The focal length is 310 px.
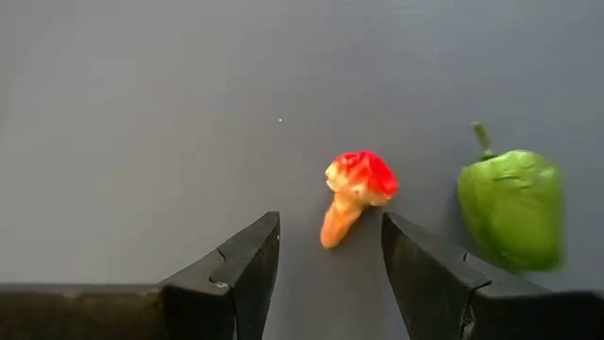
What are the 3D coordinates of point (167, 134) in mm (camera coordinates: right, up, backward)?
(-60, 17, -133)

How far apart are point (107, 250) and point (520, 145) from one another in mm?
169

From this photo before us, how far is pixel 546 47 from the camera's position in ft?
0.425

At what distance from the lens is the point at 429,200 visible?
0.381 ft

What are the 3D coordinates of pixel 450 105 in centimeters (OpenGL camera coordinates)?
(6.0, 2.8, -12.6)

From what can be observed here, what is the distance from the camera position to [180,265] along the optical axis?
0.384ft

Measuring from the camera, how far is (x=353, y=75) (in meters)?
0.133

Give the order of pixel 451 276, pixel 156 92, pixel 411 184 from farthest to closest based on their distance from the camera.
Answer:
1. pixel 156 92
2. pixel 411 184
3. pixel 451 276

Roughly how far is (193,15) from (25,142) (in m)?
0.097

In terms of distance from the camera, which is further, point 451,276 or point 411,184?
point 411,184

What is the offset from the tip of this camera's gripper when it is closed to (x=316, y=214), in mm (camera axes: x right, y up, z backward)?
(-6, 3, -9)

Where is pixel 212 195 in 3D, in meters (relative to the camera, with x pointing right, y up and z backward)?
(-0.037, -0.009, -0.124)

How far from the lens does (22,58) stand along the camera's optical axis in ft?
0.494

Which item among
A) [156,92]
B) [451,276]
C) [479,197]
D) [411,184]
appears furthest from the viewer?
[156,92]

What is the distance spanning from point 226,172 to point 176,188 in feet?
0.071

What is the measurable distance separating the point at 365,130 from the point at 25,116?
0.156 m

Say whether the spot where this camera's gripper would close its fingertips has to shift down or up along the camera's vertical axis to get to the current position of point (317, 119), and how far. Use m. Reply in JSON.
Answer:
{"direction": "up", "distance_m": 0.042}

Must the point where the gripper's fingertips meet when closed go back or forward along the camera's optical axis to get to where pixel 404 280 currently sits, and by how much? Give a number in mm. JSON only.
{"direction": "back", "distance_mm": 23}

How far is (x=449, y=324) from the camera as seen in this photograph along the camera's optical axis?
0.214 feet

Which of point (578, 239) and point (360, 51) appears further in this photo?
point (360, 51)

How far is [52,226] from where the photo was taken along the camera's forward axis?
12.5cm

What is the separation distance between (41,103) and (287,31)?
0.396 feet

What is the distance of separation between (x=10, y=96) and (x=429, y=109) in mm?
193

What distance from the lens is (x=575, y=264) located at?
106mm

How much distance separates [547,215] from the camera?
9.0cm

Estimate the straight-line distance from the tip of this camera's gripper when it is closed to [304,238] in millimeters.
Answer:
13
